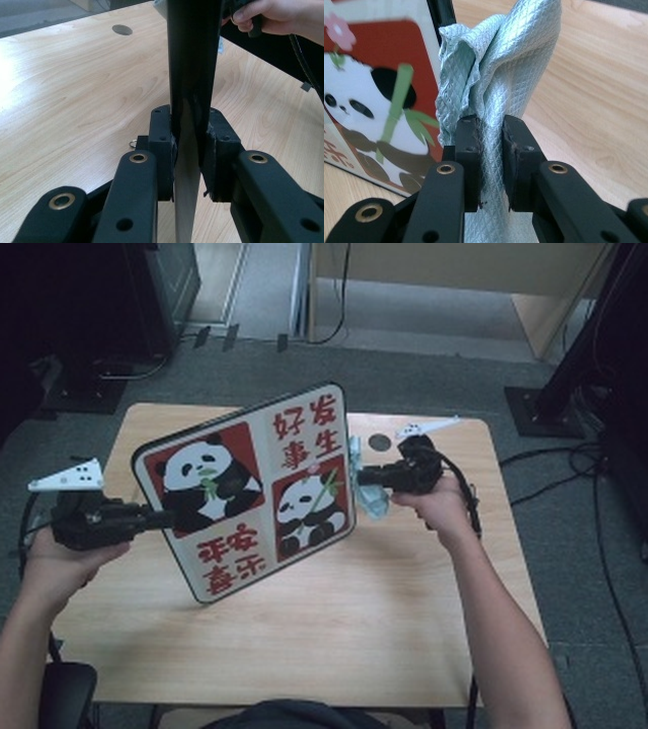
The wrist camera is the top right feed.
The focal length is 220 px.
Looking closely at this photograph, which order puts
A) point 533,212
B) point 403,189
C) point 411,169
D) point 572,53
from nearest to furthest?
1. point 533,212
2. point 411,169
3. point 403,189
4. point 572,53

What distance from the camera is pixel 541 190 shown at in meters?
0.07

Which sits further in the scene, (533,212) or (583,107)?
(583,107)

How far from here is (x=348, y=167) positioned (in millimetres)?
261

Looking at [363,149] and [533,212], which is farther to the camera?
[363,149]

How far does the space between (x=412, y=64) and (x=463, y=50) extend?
35 mm

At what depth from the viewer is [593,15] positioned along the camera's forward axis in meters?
0.31

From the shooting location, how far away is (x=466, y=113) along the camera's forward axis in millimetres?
97

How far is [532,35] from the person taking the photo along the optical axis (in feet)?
0.29

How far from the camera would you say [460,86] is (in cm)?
9.2

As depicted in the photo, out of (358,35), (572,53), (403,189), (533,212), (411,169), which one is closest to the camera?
(533,212)

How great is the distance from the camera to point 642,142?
205mm

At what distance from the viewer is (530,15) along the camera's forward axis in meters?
0.09

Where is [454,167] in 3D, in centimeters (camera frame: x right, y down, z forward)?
(-1.0, 1.5, 7.1)

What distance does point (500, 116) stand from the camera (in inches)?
3.80

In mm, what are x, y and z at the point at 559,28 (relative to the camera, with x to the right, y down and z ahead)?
(32, -40, 100)

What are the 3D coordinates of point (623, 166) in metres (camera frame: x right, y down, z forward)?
(0.117, 0.038, 0.198)

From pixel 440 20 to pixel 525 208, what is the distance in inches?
2.85

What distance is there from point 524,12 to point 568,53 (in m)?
0.22

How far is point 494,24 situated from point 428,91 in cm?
3.9

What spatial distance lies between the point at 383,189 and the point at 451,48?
228mm

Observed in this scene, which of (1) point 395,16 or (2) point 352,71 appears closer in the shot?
(1) point 395,16

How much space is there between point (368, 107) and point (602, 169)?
19.6cm
